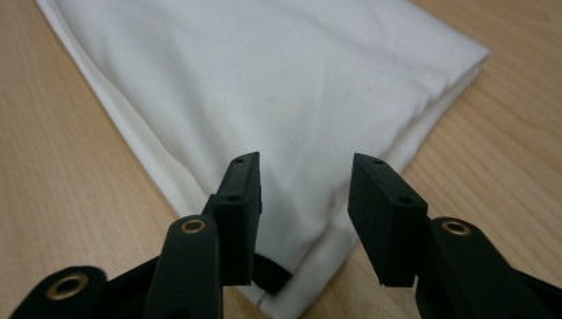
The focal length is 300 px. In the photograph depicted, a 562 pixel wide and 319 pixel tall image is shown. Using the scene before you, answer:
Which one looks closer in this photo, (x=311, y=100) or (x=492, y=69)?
(x=311, y=100)

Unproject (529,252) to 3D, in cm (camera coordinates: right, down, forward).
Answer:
(10.0, 3.7, 12.0)

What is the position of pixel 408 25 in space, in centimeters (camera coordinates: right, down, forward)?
(7.9, -8.3, 18.4)

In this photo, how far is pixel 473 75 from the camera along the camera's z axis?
0.558 feet

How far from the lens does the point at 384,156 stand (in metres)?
0.132

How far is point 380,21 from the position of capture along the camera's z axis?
0.185m

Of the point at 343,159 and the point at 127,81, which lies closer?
the point at 343,159

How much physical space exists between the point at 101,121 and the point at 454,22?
0.733 ft

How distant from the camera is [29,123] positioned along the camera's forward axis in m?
0.145

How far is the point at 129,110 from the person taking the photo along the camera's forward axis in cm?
15.0

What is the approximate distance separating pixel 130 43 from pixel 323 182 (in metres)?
0.137

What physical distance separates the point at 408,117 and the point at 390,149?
0.074 feet

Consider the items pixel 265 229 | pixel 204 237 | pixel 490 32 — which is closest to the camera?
pixel 204 237

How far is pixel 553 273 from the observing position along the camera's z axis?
116 millimetres

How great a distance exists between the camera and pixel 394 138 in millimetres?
143

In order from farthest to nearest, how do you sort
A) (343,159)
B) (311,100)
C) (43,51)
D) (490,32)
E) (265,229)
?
(490,32), (43,51), (311,100), (343,159), (265,229)

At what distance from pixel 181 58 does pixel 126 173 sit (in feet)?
0.227

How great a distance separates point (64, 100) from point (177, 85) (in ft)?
0.197

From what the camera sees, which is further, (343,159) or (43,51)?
(43,51)

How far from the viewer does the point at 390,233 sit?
70mm

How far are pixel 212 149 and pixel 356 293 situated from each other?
0.274ft

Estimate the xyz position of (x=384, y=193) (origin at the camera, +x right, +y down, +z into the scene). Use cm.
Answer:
(2.6, 0.8, 7.3)

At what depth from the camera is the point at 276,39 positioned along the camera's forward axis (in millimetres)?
171
